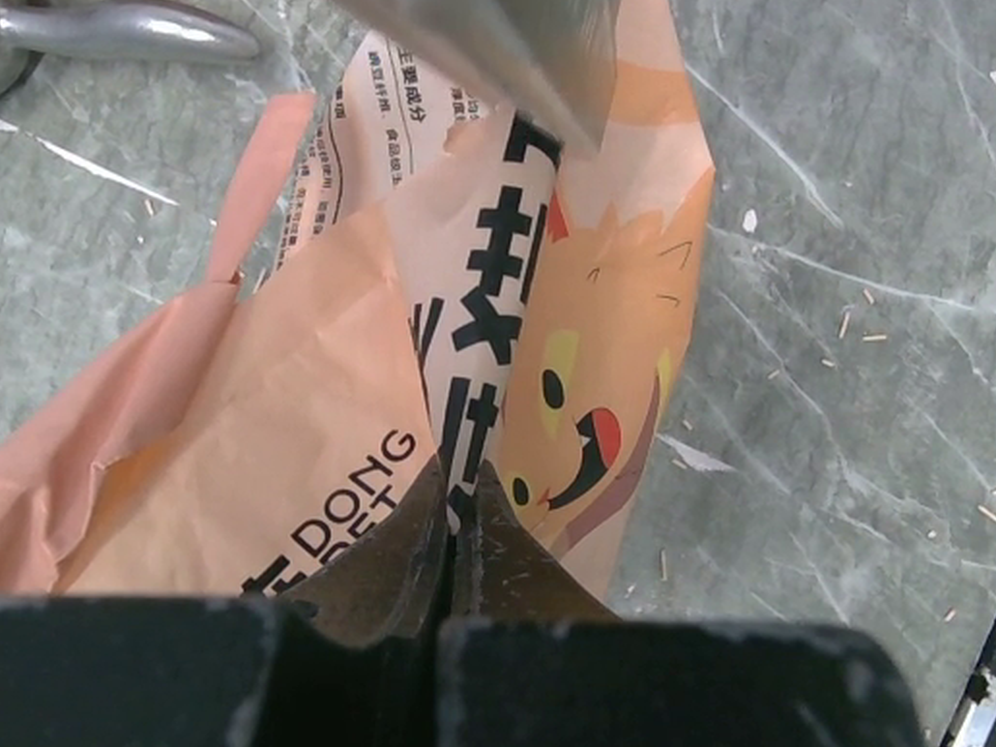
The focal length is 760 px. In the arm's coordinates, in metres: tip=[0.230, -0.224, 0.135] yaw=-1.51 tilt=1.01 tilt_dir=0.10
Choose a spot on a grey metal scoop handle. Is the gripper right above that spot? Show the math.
Grey metal scoop handle: at (122, 28)
Where the gripper would land: (501, 479)
Offset right in the image ≈ -0.122 m
Offset up in the image ≈ 0.144 m
Image right, in the arm's axes = (cos(yaw), sin(yaw)) = (cos(-1.51), sin(-1.51)) = (0.061, -0.998)
Image up, in the arm's axes = (-sin(yaw), cos(yaw)) = (0.998, 0.061)
Move = offset right · image right + offset up · image up = -0.122 · (0.061, -0.998) + 0.144 · (0.998, 0.061) = (0.136, 0.131) m
New position = tip + move = (0.230, -0.224) + (0.136, 0.131) = (0.366, -0.093) m
Distance to move = √(0.136² + 0.131²) = 0.189 m
Lined up (within 0.02 m)? 0.189 ≥ 0.02, so no
